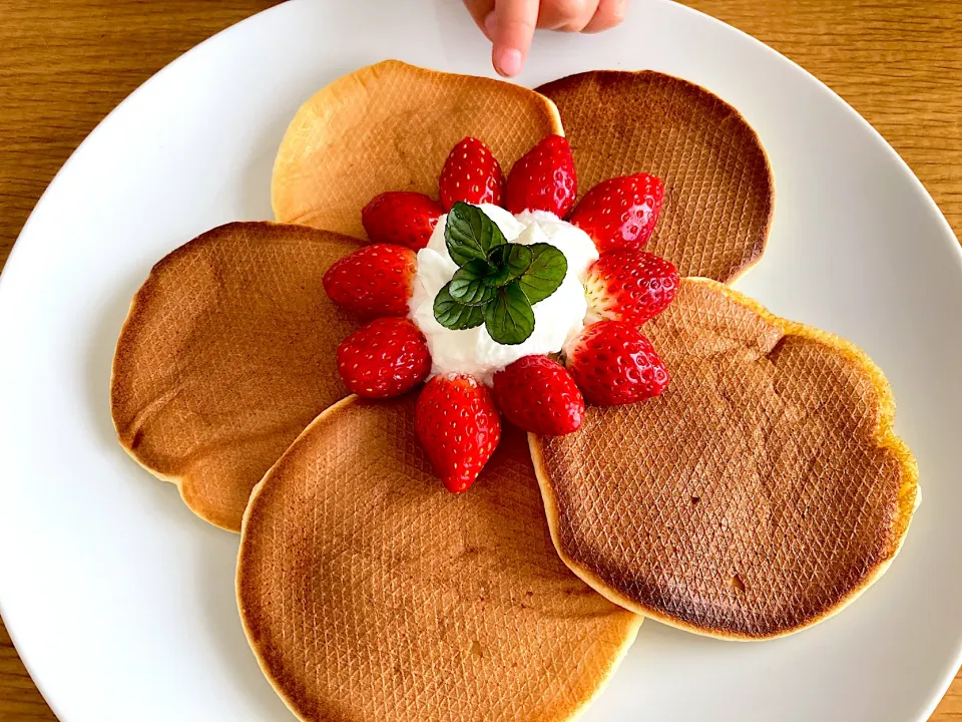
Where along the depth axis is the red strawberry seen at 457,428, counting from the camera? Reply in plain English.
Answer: Judging by eye, the red strawberry seen at 457,428 is 33.6 centimetres from the camera.
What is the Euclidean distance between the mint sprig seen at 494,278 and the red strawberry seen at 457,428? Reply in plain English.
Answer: The actual distance between the mint sprig seen at 494,278 and the red strawberry seen at 457,428 is close to 4.1 centimetres.
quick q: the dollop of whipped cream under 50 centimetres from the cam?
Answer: yep
